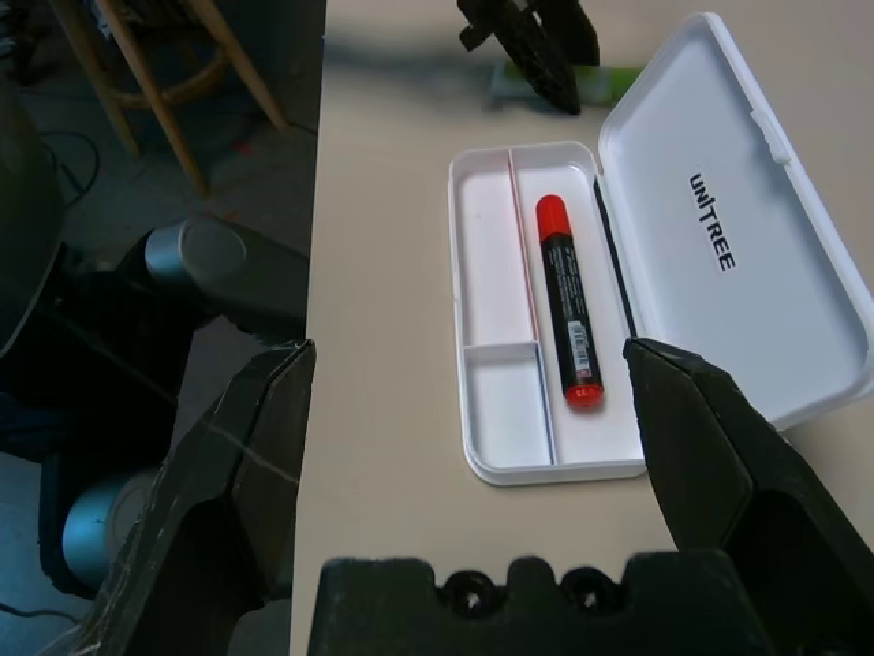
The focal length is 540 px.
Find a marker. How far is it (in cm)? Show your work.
Location: (578, 361)
Opposite edges: (550, 305), (583, 299)
Apparent size = √((583 − 550)² + (305 − 299)²) = 34 px
Real size ≈ 1.6 cm
Distance from the camera = focal length × real size ÷ apparent size = 540 × 1.6 ÷ 34 = 25.4 cm
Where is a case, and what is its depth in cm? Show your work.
Location: (712, 253)
Opposite edges: (459, 373), (812, 187)
Apparent size = √((812 − 459)² + (373 − 187)²) = 399 px
Real size ≈ 15.8 cm
Distance from the camera = focal length × real size ÷ apparent size = 540 × 15.8 ÷ 399 = 21.4 cm
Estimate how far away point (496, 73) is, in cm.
37.0
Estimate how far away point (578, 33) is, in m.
0.343
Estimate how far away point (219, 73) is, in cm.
144.7
